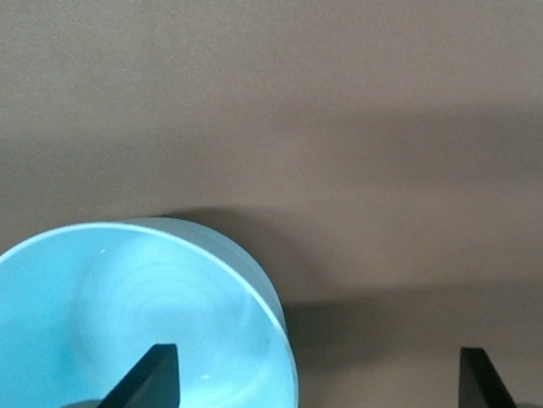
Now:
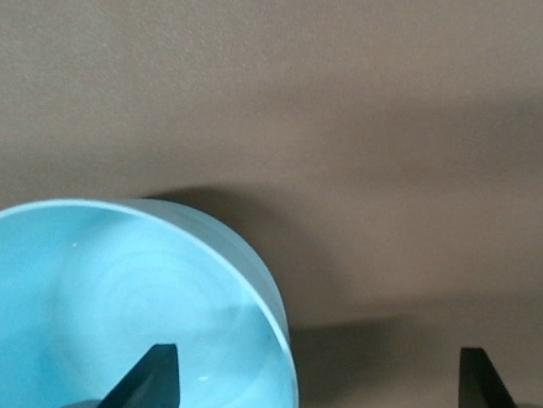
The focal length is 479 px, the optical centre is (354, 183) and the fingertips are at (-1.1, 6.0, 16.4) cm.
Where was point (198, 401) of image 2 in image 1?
[200, 397]
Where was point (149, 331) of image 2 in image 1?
[161, 332]
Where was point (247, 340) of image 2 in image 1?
[249, 341]
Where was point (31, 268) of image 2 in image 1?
[57, 277]
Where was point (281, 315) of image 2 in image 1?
[281, 318]
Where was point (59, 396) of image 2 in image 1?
[75, 385]
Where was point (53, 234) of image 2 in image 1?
[77, 250]
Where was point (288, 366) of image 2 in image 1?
[287, 366]
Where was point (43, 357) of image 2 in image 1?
[62, 352]
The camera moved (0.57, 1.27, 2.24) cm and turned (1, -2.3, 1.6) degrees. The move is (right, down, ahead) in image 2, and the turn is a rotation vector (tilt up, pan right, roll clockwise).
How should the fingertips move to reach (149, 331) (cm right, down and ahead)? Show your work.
In image 1: (161, 332)
Lens distortion: small
With the camera's turn undone = (161, 332) rotated by (-1, 2.3, -1.6) degrees = (186, 344)
Parallax in x = 186 − 149 = 37 px
Pixels from centre = 186 − 354 = -168 px
Depth = (focal length × move right − pixels from centre × move ahead) / parallax = (479 × 0.57 − (-168) × 2.24) / 37 = (273.03 − (-376.32)) / 37 = 649.35 / 37 = 17.6 cm
Right of the camera = (x − centre x) × depth / focal length = (149 − 354) × 17.6 / 479 = -7.5 cm
Down from the camera = (y − centre y) × depth / focal length = (331 − 183) × 17.6 / 479 = 5.4 cm
Offset = (right, down, depth) − fingertips = (-7.5, 5.4, 17.6) − (-1.1, 6.0, 16.4) = (-6.4, -0.6, 1.2) cm
Would closing now pinch that exact spot? no
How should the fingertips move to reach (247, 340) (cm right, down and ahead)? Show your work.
In image 1: (249, 341)
Lens distortion: small
With the camera's turn undone = (249, 341) rotated by (-1, 2.3, -1.6) degrees = (273, 352)
Parallax in x = 273 − 247 = 26 px
Pixels from centre = 273 − 354 = -81 px
Depth = (focal length × move right − pixels from centre × move ahead) / parallax = (479 × 0.57 − (-81) × 2.24) / 26 = (273.03 − (-181.44)) / 26 = 454.47 / 26 = 17.5 cm
Right of the camera = (x − centre x) × depth / focal length = (247 − 354) × 17.5 / 479 = -3.9 cm
Down from the camera = (y − centre y) × depth / focal length = (340 − 183) × 17.5 / 479 = 5.7 cm
Offset = (right, down, depth) − fingertips = (-3.9, 5.7, 17.5) − (-1.1, 6.0, 16.4) = (-2.8, -0.3, 1.1) cm
Would closing now pinch that exact spot? maybe
